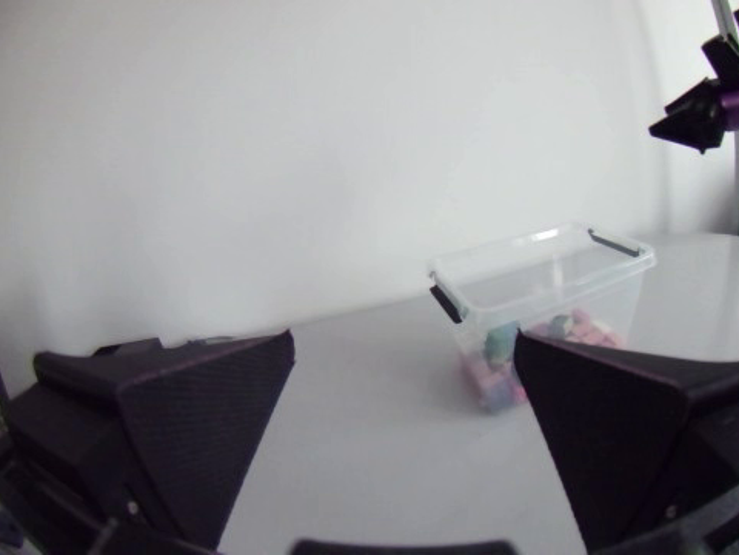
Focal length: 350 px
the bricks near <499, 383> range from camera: 0.388 metres
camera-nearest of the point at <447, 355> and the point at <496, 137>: The point at <447, 355>
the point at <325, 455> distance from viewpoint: 0.420 metres
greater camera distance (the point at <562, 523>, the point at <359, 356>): The point at <359, 356>
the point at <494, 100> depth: 0.660 metres
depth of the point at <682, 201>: 0.780 metres
